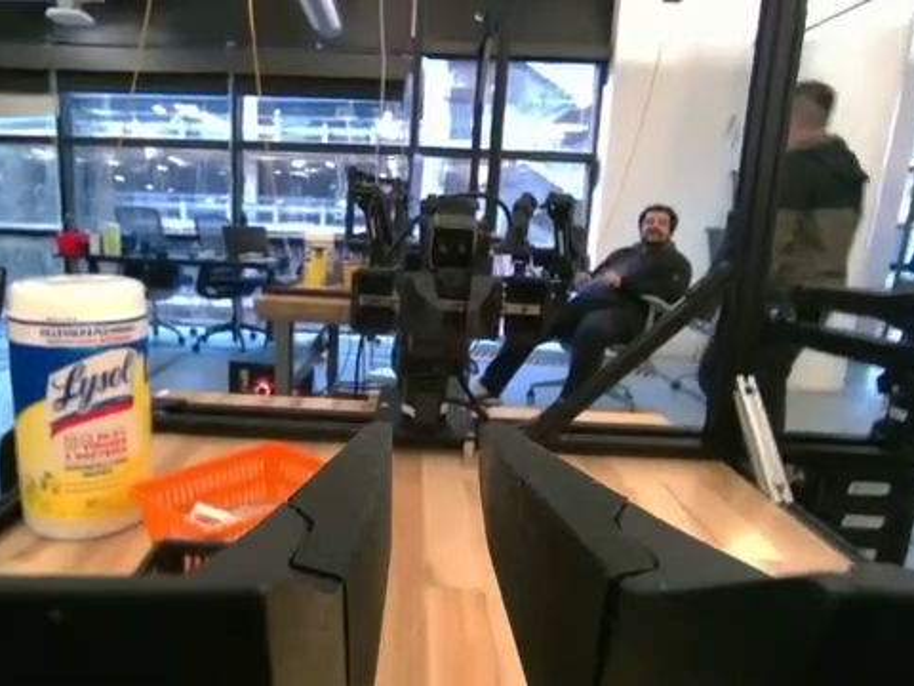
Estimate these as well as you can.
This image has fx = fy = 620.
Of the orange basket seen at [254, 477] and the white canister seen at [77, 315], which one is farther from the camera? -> orange basket
